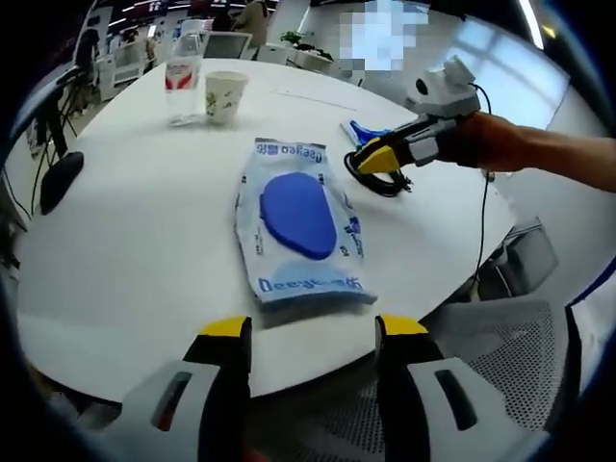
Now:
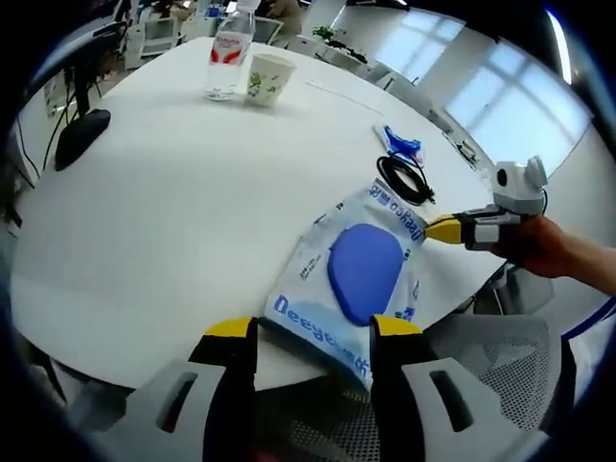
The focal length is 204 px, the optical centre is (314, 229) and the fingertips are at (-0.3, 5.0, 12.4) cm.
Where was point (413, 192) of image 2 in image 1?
[387, 184]
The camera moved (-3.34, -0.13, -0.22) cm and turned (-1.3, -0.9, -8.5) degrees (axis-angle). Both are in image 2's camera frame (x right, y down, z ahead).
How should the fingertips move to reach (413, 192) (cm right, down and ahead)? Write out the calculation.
Same point in image 1: (387, 184)
Lens distortion: too large to triangulate
Depth: about 29.7 cm
Right of the camera: about 16.0 cm
Down from the camera: about -5.9 cm
From the fingertips = (right, down, depth) - fingertips = (16.0, -5.9, 29.7) - (-0.3, 5.0, 12.4) = (16.3, -10.9, 17.3) cm
Would closing now pinch that exact spot? no
